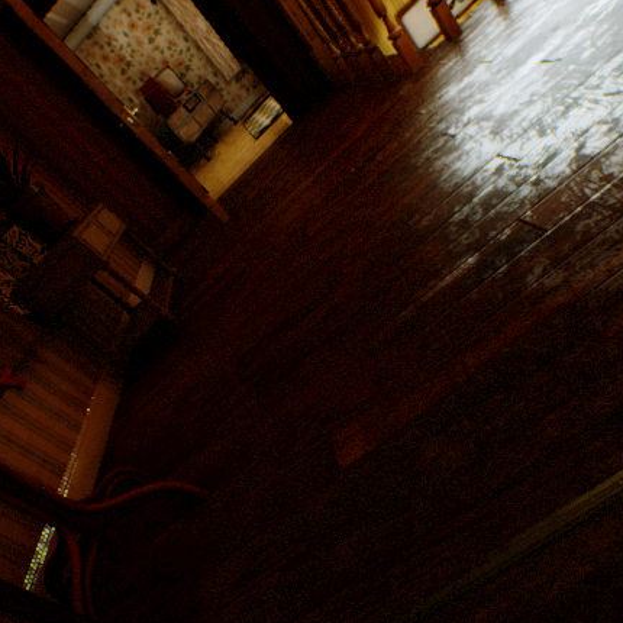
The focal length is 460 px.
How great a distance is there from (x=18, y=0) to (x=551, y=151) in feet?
12.0

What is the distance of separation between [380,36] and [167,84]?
4905 mm

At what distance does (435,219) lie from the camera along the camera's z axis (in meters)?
1.78

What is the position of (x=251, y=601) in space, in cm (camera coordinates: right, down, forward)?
(-15, 72, 110)

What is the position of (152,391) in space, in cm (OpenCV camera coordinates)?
(-90, 46, 254)

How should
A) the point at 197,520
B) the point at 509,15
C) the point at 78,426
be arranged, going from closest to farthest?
the point at 197,520 → the point at 78,426 → the point at 509,15

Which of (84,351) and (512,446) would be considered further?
(84,351)

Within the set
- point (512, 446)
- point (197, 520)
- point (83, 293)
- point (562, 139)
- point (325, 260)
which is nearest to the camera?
point (512, 446)

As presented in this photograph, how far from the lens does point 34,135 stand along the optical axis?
4.50 metres

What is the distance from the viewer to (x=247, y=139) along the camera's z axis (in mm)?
6888

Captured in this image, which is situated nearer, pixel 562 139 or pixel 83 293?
pixel 562 139

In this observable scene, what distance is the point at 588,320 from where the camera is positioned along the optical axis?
1056mm

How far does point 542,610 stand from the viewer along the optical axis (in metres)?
0.74

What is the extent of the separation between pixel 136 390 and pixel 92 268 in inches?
30.2

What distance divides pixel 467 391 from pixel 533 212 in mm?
633

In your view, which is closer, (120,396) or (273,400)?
(273,400)

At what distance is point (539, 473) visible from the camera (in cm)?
89

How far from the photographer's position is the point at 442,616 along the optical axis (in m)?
0.82

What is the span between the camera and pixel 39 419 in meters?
2.21

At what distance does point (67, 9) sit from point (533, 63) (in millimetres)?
8533

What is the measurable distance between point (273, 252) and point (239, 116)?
8353 mm

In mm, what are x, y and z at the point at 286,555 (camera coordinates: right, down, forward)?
(-67, 617, 1134)

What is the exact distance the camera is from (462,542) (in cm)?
89
